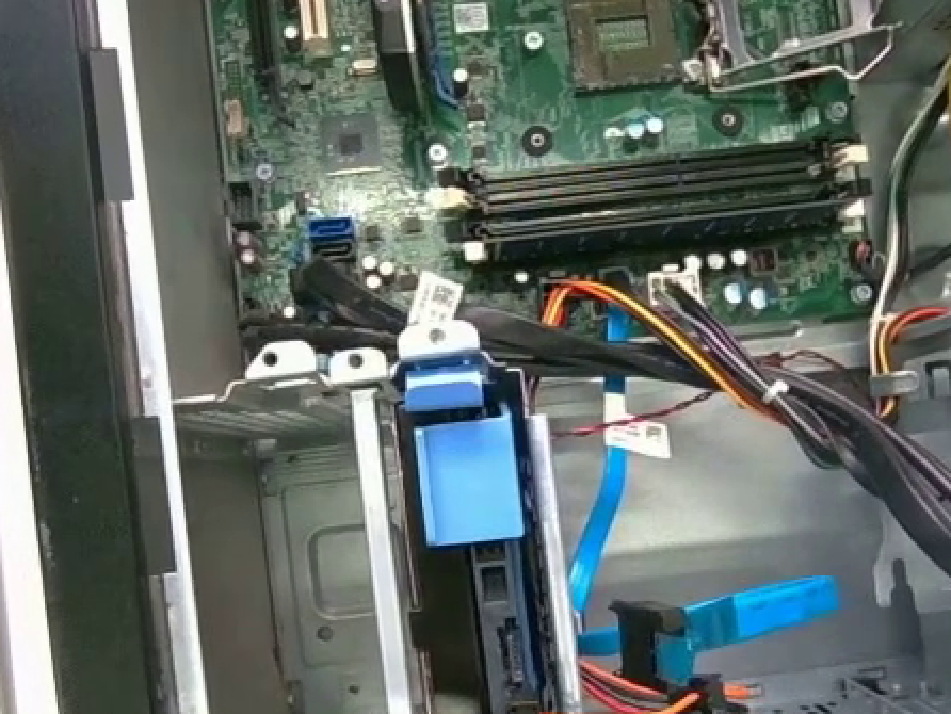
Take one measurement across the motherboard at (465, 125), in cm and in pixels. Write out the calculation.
Real size ≈ 24.4 cm
Edge pixels: (220, 125), (853, 125)
Apparent size = 853 - 220 = 633 px
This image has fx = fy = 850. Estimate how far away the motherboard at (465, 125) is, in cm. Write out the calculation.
Depth = focal length * real size / apparent size = 850 * 24.4 / 633 = 32.8 cm
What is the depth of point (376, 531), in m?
0.184
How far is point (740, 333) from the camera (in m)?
0.331
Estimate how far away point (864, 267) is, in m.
0.321
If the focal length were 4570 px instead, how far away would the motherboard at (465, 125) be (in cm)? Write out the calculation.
Depth = focal length * real size / apparent size = 4570 * 24.4 / 633 = 176.2 cm
